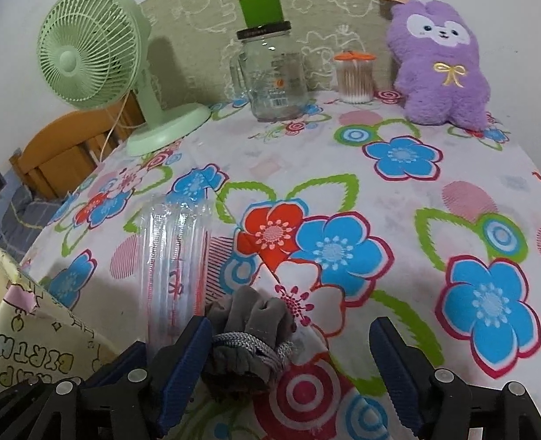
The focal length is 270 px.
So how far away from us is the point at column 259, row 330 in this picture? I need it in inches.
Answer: About 4.9 in
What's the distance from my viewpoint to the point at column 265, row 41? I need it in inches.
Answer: About 11.5 in
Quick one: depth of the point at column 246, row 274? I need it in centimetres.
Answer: About 18.1 cm
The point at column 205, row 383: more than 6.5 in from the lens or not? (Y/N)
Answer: N
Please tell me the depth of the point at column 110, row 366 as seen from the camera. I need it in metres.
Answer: About 0.094 m
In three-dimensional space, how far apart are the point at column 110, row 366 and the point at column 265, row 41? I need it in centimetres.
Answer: About 36.0 cm
